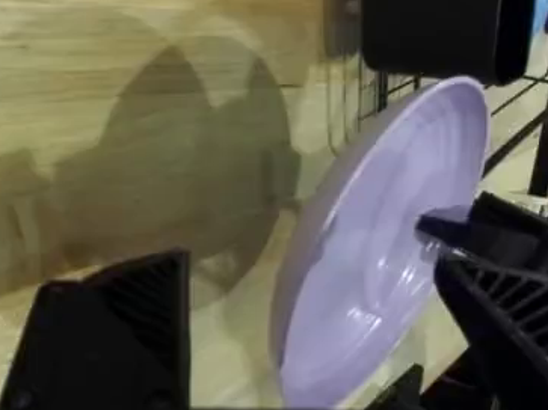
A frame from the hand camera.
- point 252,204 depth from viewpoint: 15.9 inches
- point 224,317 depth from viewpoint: 16.0 inches
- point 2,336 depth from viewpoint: 10.1 inches
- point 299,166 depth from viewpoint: 17.3 inches
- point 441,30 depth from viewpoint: 14.3 inches
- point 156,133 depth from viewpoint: 12.3 inches
